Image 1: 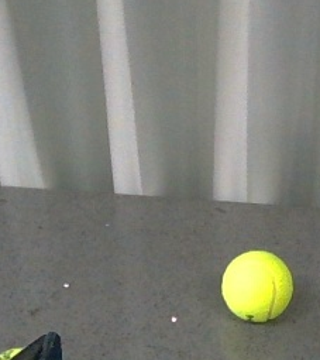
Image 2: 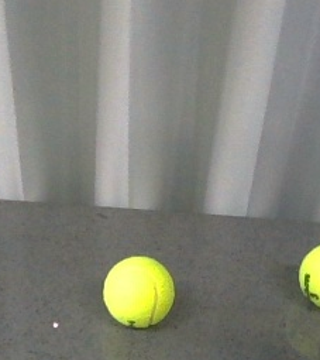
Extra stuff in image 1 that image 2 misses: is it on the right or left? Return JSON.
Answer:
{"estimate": "left"}
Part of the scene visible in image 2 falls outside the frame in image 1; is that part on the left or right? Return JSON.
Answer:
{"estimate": "right"}
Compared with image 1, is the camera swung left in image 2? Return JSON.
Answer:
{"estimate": "no"}
